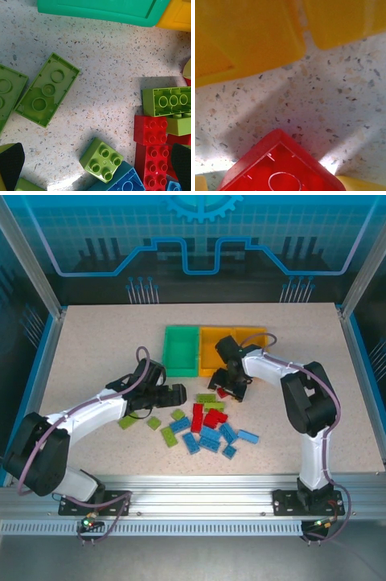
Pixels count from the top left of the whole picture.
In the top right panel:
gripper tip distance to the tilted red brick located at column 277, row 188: 0.02 m
